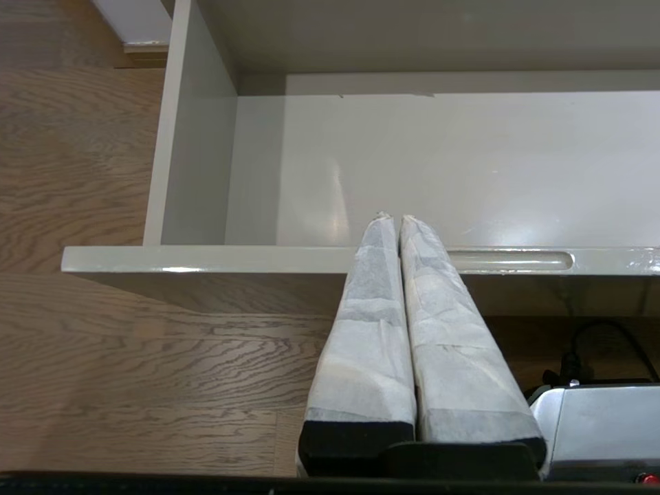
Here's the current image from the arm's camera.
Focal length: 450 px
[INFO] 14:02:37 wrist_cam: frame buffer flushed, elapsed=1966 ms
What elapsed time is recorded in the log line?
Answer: 1966 ms
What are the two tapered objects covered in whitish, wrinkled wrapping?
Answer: The fingers of a gripper
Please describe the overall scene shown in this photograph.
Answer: The photograph looks down on an open, pale drawer that appears to be empty, above a wood-grain floor. Two gripper fingers wrapped in whitish material extend from the bottom edge towards the front of the drawer. Part of a silver device and a dark cable can be seen at the lower right.
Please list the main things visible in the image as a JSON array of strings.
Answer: ["open drawer", "gripper fingers", "wood-grain floor", "silver device", "dark cable"]
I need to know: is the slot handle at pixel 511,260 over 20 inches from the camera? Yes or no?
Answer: no
